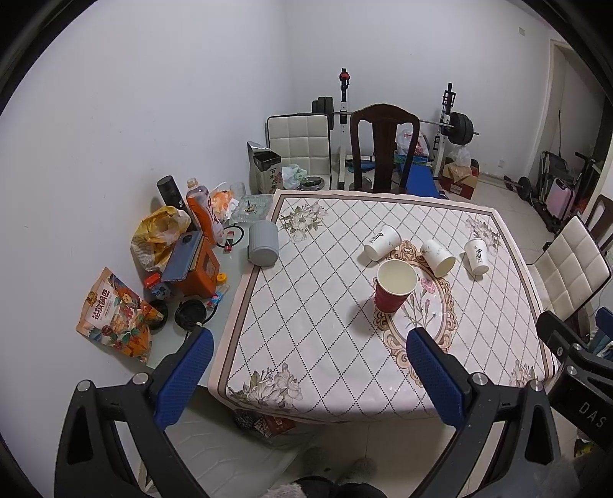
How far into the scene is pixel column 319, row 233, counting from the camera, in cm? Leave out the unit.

71.4

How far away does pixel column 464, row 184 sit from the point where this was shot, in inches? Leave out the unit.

75.0

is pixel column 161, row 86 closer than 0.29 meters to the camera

no

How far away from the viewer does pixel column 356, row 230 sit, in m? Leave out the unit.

0.710

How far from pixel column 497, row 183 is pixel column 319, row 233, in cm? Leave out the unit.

301.2

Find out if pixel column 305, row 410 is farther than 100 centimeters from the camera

no

